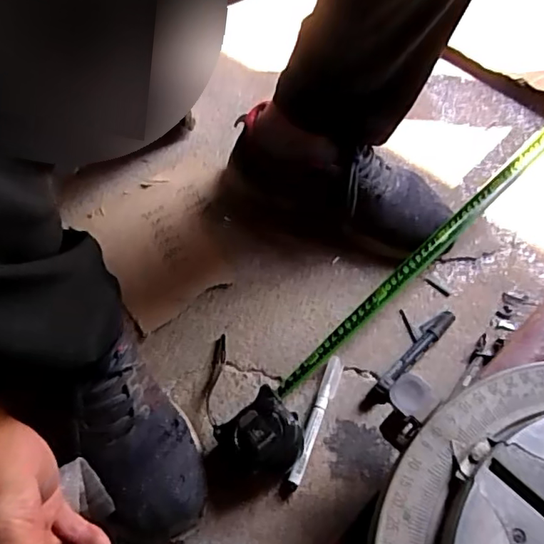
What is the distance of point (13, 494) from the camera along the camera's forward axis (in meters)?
0.35

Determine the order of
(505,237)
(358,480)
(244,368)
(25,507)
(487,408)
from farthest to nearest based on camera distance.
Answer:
(505,237) > (244,368) > (358,480) > (487,408) > (25,507)

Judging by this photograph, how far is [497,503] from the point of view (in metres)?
0.39

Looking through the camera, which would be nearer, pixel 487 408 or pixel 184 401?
pixel 487 408

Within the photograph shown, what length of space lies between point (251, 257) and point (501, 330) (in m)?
0.28

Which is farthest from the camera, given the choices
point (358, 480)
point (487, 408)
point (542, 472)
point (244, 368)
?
point (244, 368)

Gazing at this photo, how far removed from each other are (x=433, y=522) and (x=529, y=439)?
9.3 centimetres

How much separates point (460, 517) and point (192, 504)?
0.702ft

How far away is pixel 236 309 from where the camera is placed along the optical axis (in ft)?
1.97

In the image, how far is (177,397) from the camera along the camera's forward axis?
54.6cm

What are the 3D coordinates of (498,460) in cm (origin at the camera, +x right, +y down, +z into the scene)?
(16.3, 13.7, 40.4)

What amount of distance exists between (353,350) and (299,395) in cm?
7.3

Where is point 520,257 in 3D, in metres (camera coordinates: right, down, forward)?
(0.279, -0.016, 0.625)

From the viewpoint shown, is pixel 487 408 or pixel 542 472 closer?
pixel 542 472

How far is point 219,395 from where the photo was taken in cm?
54.6

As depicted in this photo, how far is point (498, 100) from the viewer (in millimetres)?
769

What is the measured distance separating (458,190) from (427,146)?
0.09 metres

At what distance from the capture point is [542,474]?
40.0cm

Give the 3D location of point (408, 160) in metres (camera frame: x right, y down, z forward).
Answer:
(0.174, -0.143, 0.708)

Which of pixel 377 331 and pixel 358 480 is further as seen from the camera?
pixel 377 331

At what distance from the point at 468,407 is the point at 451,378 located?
4.09 inches

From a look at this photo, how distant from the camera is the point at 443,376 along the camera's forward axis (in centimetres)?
55.4

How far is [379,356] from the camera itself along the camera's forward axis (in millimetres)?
573
